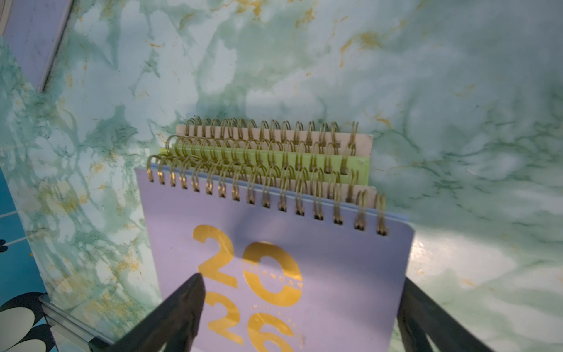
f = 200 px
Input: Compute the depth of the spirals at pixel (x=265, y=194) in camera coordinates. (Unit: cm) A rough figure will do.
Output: 9 cm
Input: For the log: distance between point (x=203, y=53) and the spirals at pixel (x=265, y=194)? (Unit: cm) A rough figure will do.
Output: 12 cm
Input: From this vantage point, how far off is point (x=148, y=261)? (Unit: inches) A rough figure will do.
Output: 9 in
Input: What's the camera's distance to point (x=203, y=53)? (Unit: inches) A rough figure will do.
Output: 6 in
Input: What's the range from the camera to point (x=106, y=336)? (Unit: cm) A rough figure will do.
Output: 34 cm
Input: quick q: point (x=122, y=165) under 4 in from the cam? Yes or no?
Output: no
